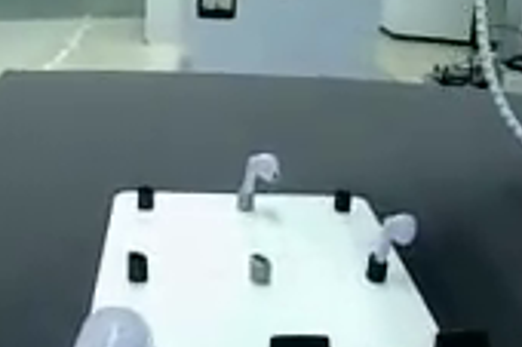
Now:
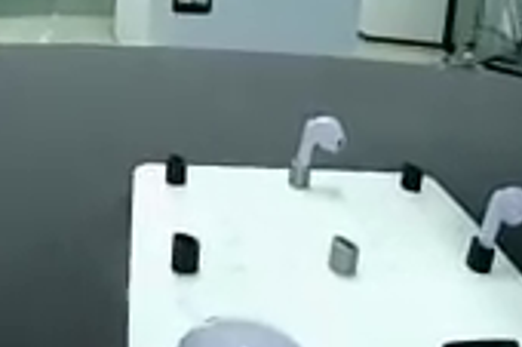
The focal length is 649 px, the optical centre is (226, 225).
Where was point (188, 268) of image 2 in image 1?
[139, 281]
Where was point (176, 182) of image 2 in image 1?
[145, 208]
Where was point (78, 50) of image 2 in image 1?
[92, 77]
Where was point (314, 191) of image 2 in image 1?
[256, 214]
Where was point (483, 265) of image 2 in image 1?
[379, 277]
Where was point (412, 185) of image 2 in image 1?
[342, 207]
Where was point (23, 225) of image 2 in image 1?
[22, 244]
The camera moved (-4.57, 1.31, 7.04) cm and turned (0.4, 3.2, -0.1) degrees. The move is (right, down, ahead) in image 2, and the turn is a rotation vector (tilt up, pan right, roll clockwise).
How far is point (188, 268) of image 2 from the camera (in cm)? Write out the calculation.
In image 1: (139, 281)
Lens distortion: small
With the camera's turn undone = (139, 281) rotated by (-0.4, -3.2, 0.1) degrees = (102, 286)
Parallax in x = 102 - 188 = -86 px
Pixels from centre = 102 - 226 = -124 px
Depth = (focal length * move right - pixels from centre * move ahead) / parallax = (649 * (-4.57) - (-124) * 7.04) / (-86) = (-2965.93 - (-872.96)) / (-86) = -2092.97 / (-86) = 24.3 cm
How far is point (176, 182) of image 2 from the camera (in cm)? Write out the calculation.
In image 1: (145, 208)
Lens distortion: small
With the camera's turn undone = (145, 208) rotated by (-0.4, -3.2, 0.1) degrees = (108, 212)
Parallax in x = 108 - 176 = -68 px
Pixels from centre = 108 - 226 = -118 px
Depth = (focal length * move right - pixels from centre * move ahead) / parallax = (649 * (-4.57) - (-118) * 7.04) / (-68) = (-2965.93 - (-830.72)) / (-68) = -2135.21 / (-68) = 31.4 cm
